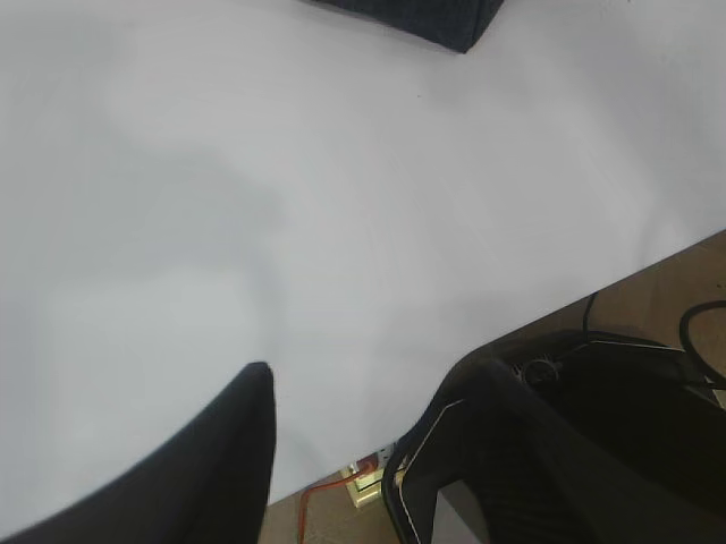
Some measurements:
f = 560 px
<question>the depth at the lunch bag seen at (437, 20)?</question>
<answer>Approx. 334 mm</answer>
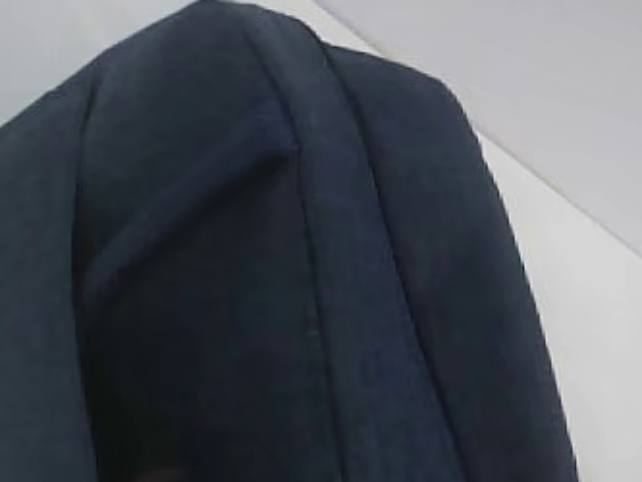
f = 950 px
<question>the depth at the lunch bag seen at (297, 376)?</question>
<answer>Approx. 215 mm</answer>
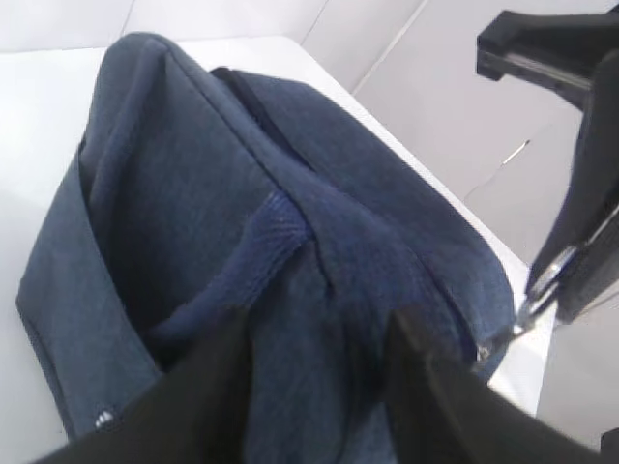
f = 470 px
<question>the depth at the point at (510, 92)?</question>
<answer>Approx. 1078 mm</answer>
